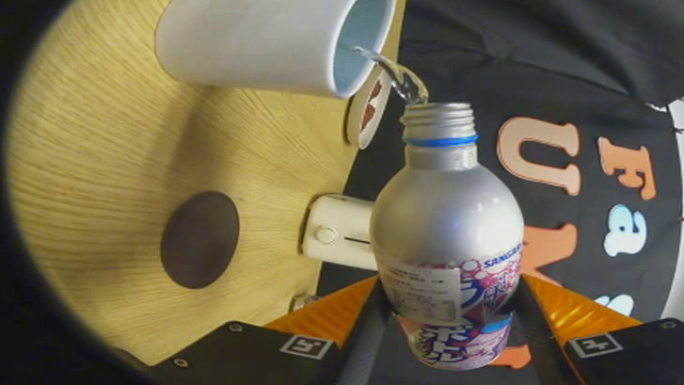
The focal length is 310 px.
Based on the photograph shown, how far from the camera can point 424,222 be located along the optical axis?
0.099m

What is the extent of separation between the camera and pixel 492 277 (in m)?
0.098

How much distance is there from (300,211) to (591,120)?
974 millimetres

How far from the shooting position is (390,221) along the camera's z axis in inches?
4.28

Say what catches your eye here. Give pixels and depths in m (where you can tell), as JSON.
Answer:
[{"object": "silver bottle", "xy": [448, 224], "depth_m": 0.096}, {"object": "white cup", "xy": [271, 31], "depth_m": 0.085}, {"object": "dark round coaster", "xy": [199, 238], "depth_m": 0.209}, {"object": "wooden table", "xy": [107, 140]}, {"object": "thin clear stream", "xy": [396, 75]}, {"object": "small round disc", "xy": [367, 109]}]

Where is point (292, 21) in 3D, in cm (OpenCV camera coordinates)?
(-2.0, -5.9, 8.2)

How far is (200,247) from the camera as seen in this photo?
0.211 meters

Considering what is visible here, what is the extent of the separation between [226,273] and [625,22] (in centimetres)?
109.8

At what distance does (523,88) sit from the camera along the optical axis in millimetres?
812

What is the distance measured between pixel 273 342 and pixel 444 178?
8.6cm

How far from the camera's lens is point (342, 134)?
1.912ft

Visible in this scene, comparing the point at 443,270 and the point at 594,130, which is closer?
the point at 443,270

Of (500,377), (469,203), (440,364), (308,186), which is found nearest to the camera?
(469,203)

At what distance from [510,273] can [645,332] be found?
0.060 meters

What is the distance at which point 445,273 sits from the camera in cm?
9.8

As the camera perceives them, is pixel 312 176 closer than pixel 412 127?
No

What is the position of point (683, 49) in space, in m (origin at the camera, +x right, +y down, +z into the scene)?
(1.004, -0.521, 0.385)

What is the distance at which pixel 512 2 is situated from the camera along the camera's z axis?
597 millimetres
